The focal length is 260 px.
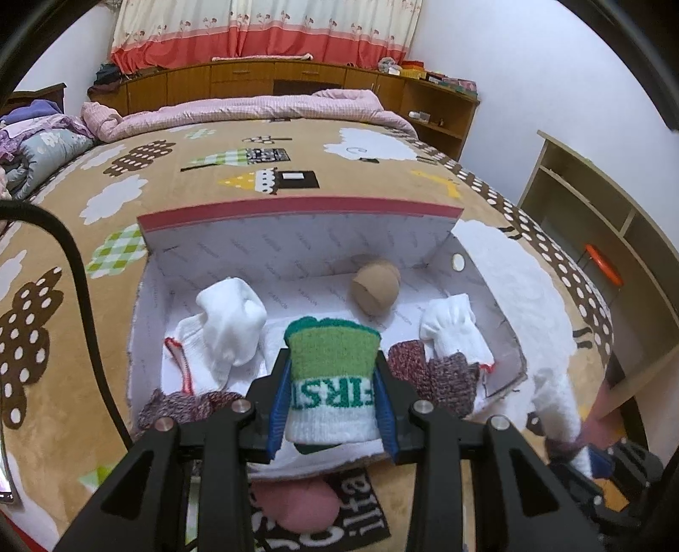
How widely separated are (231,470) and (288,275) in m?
0.20

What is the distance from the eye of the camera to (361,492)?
134mm

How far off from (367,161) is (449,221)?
380 millimetres

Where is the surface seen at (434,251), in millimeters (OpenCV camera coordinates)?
(114, -42, 259)

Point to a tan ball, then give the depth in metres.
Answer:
[376, 286], 0.205 metres

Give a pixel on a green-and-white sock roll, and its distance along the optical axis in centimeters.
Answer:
(333,374), 9.6 centimeters

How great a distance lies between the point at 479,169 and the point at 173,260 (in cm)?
202.7

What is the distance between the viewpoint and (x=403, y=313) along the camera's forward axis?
0.23 metres

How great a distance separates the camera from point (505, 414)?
177 mm

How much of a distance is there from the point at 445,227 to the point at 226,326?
20.8 centimetres

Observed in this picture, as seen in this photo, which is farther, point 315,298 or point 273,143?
point 273,143

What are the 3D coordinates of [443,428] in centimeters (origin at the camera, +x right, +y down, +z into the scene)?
(3.5, 4.2, 6.6)

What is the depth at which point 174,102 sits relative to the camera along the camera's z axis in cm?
142.9

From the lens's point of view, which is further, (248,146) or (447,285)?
(248,146)

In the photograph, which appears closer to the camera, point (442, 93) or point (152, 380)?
point (152, 380)

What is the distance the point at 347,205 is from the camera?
7.45 inches

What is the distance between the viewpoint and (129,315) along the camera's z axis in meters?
0.20

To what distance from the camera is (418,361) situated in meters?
0.17

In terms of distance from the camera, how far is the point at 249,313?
17.0 cm
